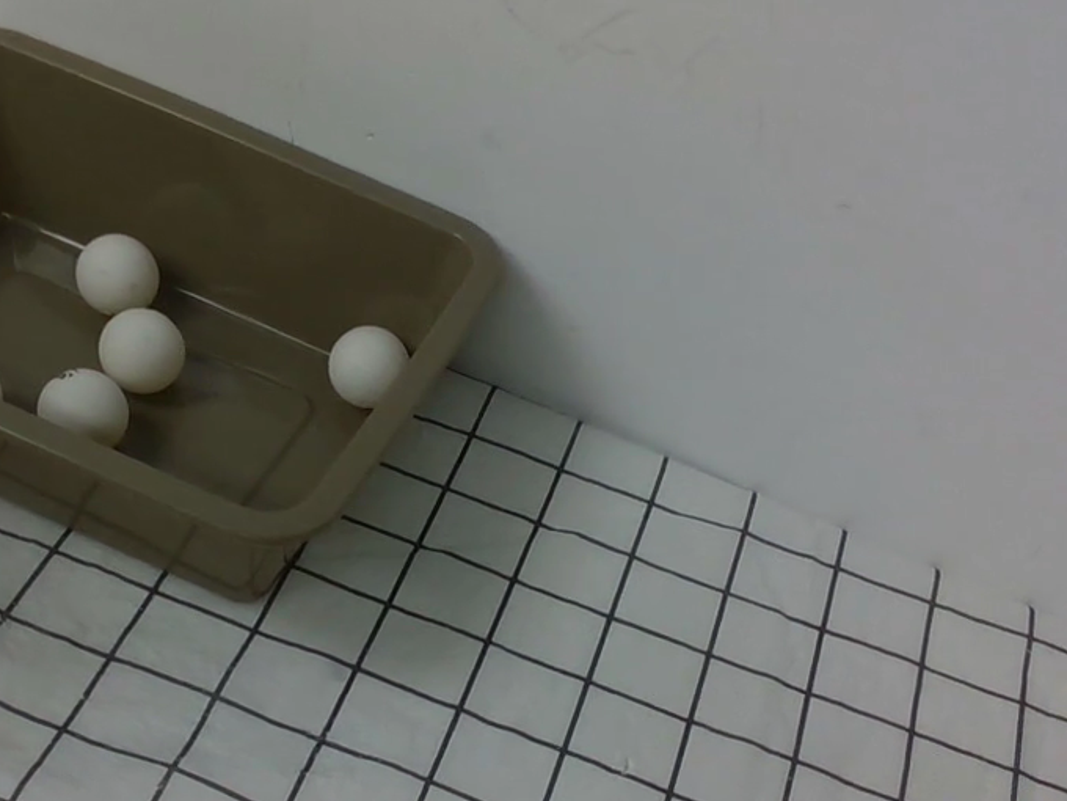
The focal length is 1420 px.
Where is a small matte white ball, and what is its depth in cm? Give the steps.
Position in the image: (113, 267)
Opposite edges: (76, 274), (159, 274)
Span in pixels = 159 - 76 = 83 px
Physical span ≈ 4.1 cm
Distance = focal length · physical span / span in pixels = 1420 · 4.1 / 83 = 70.1 cm
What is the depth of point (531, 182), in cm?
64.8
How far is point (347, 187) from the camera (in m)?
0.670
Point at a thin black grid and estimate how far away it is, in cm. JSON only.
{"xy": [644, 498], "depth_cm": 70.5}
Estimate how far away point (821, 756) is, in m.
0.625
